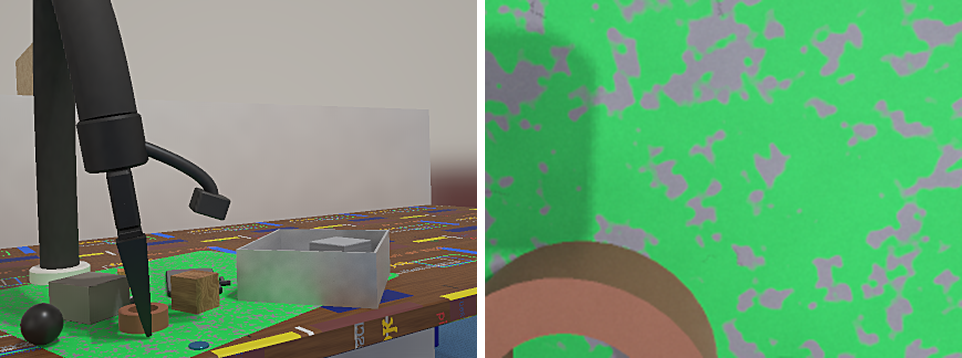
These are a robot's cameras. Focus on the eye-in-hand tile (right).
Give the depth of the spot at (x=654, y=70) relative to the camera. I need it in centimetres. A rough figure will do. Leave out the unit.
11

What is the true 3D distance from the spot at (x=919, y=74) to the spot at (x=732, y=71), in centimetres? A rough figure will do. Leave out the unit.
3

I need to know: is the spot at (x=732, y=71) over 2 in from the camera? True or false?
true

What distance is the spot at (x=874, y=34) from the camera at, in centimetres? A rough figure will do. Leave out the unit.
11

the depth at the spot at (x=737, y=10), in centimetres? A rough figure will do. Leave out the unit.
11

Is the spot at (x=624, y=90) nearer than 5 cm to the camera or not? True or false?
false

